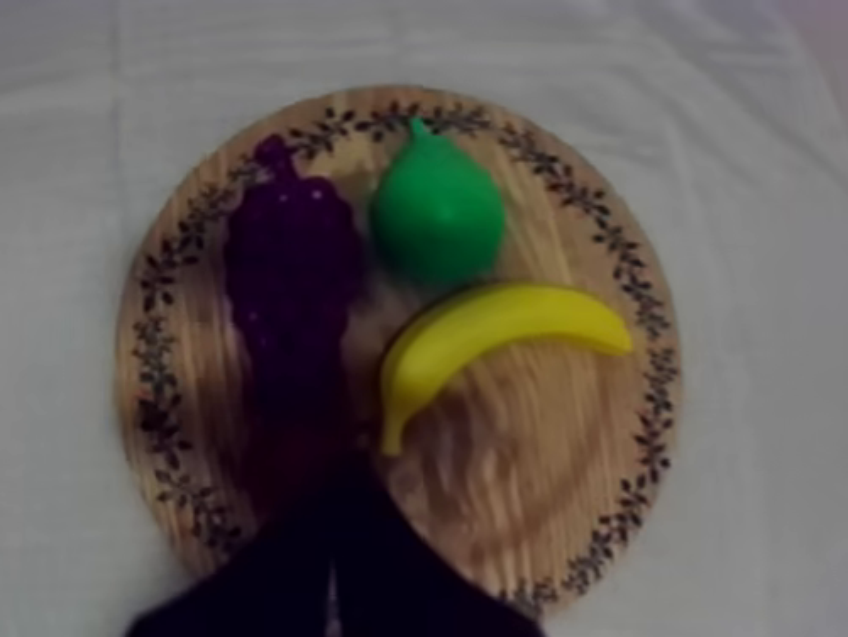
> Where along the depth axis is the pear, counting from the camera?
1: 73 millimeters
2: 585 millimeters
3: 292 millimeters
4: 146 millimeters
3
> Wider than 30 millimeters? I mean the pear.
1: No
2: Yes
2
